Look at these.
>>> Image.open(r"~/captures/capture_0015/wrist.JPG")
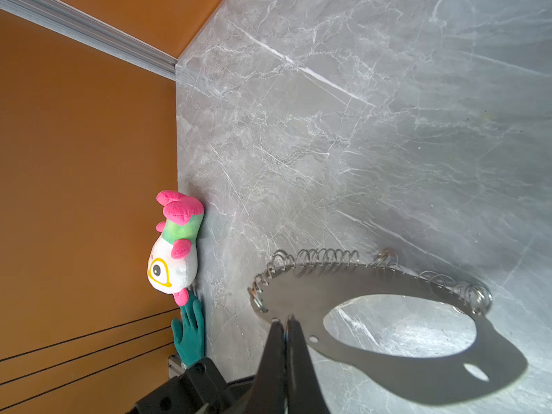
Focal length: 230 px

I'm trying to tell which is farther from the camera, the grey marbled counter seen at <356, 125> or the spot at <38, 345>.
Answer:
the spot at <38, 345>
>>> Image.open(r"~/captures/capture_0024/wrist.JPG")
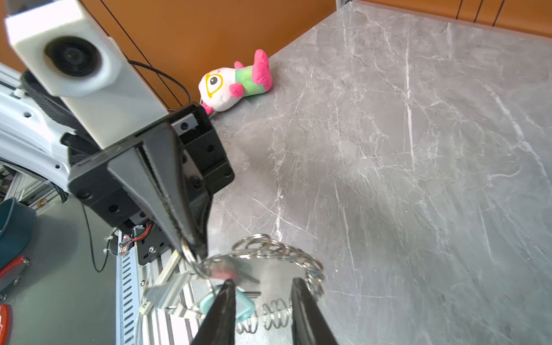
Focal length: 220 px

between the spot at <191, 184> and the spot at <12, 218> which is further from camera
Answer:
the spot at <12, 218>
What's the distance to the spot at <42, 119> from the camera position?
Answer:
0.222m
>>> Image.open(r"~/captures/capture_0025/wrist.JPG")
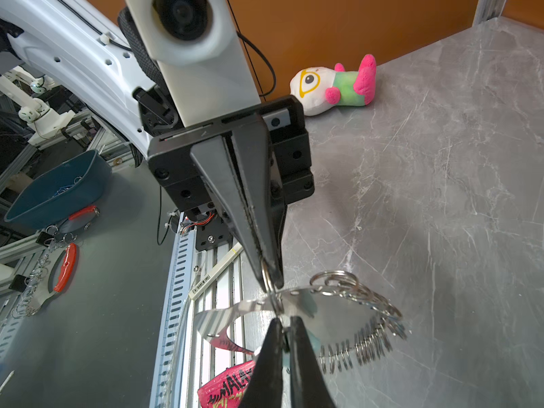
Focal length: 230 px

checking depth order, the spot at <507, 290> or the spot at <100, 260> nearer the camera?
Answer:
the spot at <507, 290>
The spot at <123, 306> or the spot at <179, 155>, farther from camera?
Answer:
the spot at <123, 306>
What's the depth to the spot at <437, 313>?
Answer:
0.251m
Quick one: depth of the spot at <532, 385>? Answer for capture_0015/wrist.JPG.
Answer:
0.159m
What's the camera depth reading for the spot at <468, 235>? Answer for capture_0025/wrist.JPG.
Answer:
0.282m
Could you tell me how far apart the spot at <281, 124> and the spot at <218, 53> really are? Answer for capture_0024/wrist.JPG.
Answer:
0.329m
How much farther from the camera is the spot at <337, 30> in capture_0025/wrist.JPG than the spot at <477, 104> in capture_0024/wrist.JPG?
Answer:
0.192m
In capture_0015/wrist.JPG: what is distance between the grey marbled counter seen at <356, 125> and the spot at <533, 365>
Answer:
0.235m
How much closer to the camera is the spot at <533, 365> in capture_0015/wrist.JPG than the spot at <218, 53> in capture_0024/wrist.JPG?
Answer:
0.470m
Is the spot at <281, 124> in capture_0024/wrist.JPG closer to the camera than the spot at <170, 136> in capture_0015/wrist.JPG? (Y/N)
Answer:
Y
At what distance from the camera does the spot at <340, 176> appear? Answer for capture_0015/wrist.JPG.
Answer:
0.271m
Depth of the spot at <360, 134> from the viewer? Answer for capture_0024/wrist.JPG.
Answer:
0.403m
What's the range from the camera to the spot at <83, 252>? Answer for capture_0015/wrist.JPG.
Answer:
0.505m
